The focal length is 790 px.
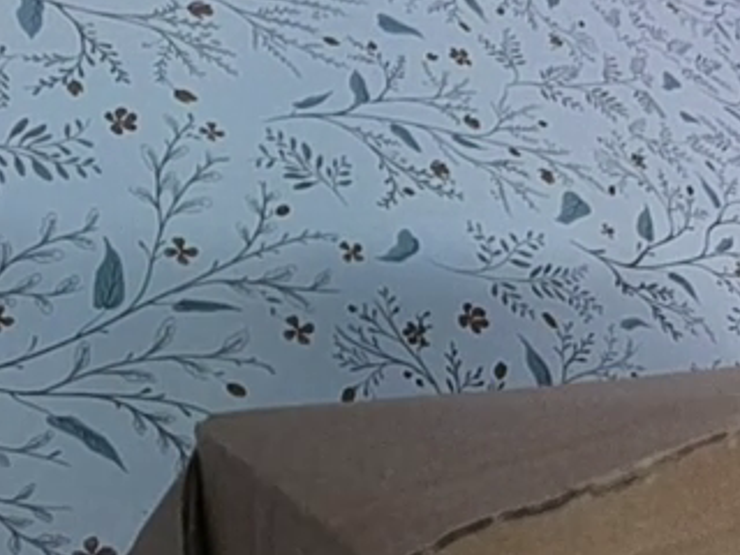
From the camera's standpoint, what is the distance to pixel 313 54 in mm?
448

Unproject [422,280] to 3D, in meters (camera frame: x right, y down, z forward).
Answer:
(0.026, 0.002, 0.387)

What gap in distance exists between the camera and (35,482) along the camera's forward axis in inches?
10.35

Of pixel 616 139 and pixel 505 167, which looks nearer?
pixel 505 167

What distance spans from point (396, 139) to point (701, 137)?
0.292 m

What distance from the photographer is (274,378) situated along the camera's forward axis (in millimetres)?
327

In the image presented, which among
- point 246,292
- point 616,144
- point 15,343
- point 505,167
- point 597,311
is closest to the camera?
point 15,343

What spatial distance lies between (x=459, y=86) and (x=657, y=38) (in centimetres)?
27.2

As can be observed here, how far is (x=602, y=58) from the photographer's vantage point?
0.581 m

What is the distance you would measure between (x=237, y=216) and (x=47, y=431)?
0.137 metres

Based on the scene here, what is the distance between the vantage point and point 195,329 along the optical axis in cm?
32.4

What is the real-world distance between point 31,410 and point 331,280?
0.150 metres

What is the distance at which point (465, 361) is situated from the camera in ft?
1.219

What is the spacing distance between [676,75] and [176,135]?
443 millimetres

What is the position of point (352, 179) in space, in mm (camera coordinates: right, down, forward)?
(-9, -51, 405)

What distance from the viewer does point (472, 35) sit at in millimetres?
524

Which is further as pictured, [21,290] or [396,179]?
[396,179]

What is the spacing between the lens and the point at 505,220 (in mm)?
434

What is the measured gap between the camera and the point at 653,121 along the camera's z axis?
0.562 m

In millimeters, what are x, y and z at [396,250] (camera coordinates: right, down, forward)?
(13, -13, 391)

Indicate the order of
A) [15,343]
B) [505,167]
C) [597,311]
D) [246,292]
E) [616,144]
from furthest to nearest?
1. [616,144]
2. [505,167]
3. [597,311]
4. [246,292]
5. [15,343]

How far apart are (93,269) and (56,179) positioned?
0.167 feet

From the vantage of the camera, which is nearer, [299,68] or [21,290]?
[21,290]
